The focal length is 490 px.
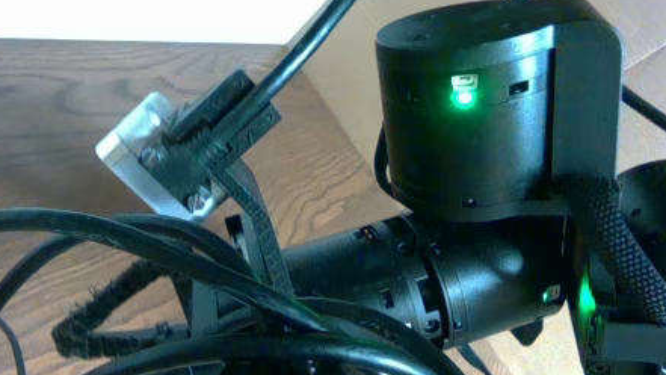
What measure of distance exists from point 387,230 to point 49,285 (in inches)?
13.30

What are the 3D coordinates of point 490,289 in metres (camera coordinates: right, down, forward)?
(0.056, 0.037, 0.181)

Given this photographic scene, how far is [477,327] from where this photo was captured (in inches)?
7.23

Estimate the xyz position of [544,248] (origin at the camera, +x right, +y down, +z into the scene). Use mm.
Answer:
(76, 22, 185)

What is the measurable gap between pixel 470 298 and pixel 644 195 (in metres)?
0.07

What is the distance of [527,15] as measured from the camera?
0.15 meters

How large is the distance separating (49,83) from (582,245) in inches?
20.93

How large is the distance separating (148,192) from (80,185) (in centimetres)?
38.6

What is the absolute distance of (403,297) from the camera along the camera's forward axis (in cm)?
17.5

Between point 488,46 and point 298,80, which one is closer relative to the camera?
point 488,46

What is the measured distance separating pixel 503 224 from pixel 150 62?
59.3cm

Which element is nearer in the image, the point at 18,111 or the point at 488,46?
the point at 488,46

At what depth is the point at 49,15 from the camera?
51.5 centimetres

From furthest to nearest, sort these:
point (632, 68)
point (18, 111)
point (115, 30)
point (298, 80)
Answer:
point (298, 80) > point (632, 68) > point (115, 30) > point (18, 111)

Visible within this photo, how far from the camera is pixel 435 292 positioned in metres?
0.18

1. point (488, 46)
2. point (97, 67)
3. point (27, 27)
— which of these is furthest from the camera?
point (97, 67)

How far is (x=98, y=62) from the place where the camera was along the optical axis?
58.0 cm

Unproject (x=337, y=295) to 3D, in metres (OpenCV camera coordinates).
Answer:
(0.001, 0.038, 0.171)

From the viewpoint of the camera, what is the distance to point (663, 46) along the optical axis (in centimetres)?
73.4

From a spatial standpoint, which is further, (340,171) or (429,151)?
(340,171)

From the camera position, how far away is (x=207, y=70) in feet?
2.45

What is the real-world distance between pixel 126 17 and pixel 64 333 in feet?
1.66

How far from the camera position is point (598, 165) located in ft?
0.52
